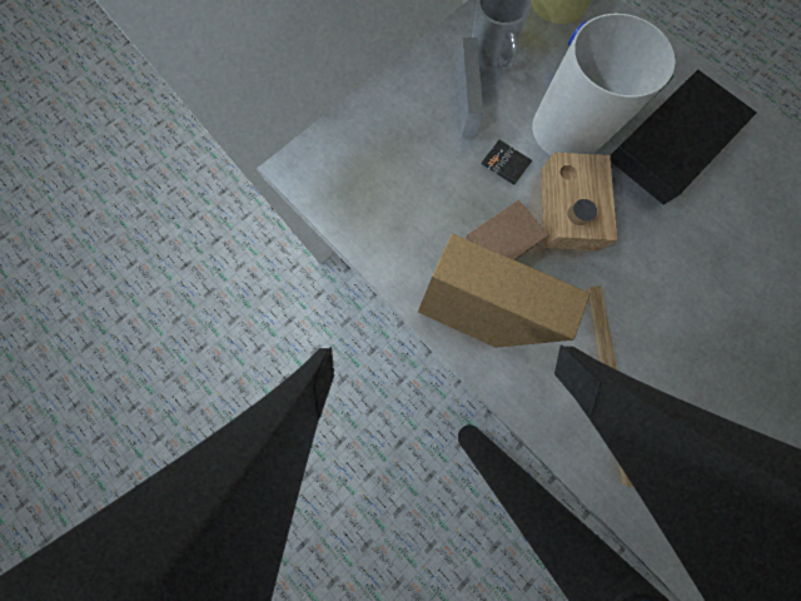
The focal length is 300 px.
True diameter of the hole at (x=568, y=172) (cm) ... 2.2 cm
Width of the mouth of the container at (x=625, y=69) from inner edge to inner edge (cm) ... 11.1 cm
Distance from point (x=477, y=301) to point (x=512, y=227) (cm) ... 20.3 cm
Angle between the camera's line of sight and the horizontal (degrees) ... 79°
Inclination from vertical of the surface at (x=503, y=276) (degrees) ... 90°
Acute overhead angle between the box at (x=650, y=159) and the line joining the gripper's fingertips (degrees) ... 43°
